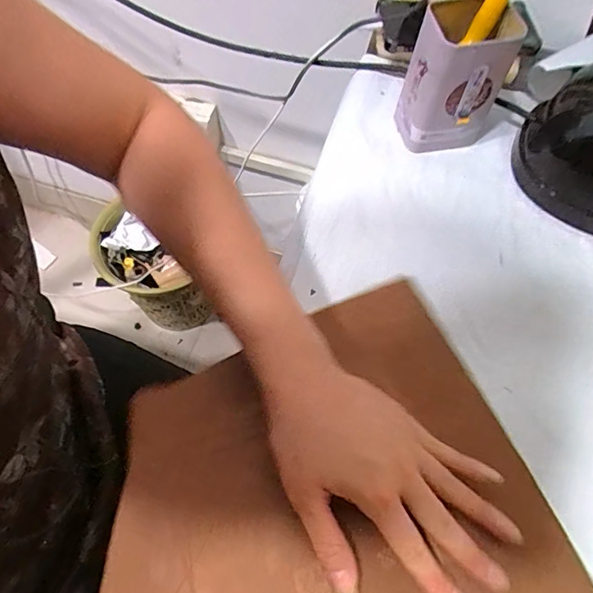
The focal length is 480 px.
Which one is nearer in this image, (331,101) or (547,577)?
(547,577)

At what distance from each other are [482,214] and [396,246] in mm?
83

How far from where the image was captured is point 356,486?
0.281 meters

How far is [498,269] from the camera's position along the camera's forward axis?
401 millimetres

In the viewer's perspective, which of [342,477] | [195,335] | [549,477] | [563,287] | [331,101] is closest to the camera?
[342,477]

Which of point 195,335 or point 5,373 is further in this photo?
point 195,335

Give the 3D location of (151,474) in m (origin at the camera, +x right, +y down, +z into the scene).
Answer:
(-0.094, 0.116, 0.309)

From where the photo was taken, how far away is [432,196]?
443mm

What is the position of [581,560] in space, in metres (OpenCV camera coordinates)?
(0.185, 0.172, 0.313)

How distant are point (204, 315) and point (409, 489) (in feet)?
2.833

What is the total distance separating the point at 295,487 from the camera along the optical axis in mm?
292

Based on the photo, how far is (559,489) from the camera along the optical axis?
33.4 cm

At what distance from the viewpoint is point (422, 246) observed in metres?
0.413

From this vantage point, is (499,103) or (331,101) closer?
(499,103)

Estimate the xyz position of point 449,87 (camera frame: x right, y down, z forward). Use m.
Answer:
(0.126, -0.173, 0.400)

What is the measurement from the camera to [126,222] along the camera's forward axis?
36.82 inches

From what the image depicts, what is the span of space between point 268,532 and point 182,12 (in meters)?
0.673

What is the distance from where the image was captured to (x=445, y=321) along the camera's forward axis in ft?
1.261

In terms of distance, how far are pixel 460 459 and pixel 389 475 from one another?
6.2 cm

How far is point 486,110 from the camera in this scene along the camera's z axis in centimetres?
43.8

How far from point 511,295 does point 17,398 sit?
35.7 cm

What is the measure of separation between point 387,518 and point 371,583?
48mm

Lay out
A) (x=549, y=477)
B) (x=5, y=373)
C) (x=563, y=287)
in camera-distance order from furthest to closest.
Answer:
(x=563, y=287), (x=549, y=477), (x=5, y=373)
